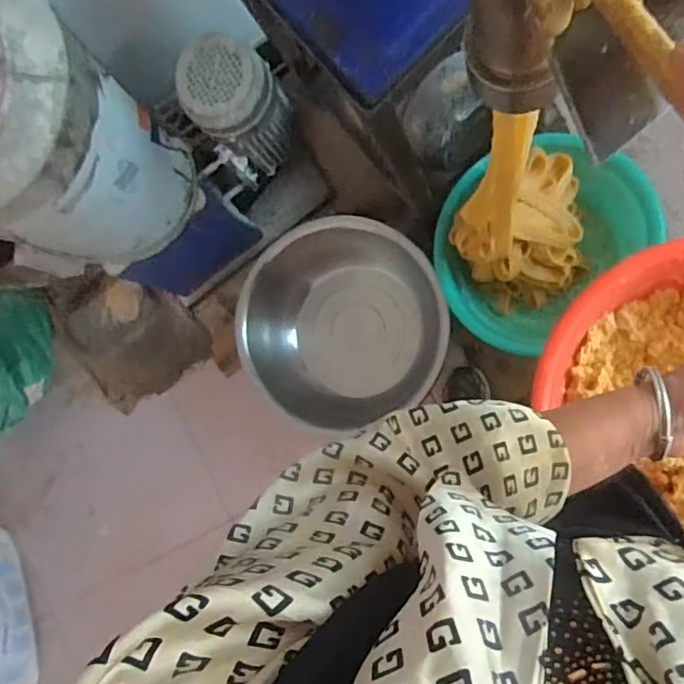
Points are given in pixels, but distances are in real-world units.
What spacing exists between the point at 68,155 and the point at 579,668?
92.1 centimetres

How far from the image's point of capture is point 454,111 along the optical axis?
115.9cm

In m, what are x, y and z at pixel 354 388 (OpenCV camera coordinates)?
(0.037, 0.125, 1.516)

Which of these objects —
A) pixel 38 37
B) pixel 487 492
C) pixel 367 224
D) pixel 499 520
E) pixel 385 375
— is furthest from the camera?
pixel 385 375

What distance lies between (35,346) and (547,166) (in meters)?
1.467

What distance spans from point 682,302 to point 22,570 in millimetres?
2010

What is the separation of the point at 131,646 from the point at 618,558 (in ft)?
0.641

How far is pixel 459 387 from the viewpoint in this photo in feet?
4.493

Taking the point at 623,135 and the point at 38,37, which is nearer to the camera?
the point at 623,135

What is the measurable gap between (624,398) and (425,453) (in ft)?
0.492

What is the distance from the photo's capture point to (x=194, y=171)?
128.5cm

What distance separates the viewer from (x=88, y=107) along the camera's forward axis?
2.991 ft

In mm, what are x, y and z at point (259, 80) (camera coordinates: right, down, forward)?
(-151, -492, 1197)

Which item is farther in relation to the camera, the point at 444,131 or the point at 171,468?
the point at 171,468

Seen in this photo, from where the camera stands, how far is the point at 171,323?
1688mm

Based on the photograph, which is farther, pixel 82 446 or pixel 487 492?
pixel 82 446

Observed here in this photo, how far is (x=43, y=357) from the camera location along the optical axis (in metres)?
1.828

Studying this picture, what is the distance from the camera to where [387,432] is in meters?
0.379

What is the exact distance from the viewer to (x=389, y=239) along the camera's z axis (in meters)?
1.373

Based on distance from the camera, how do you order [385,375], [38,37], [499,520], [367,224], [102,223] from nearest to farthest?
[499,520], [38,37], [102,223], [367,224], [385,375]

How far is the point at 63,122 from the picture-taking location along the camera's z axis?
865 mm

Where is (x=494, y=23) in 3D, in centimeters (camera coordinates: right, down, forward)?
(12.9, -26.3, 50.9)

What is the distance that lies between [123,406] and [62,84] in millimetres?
1118
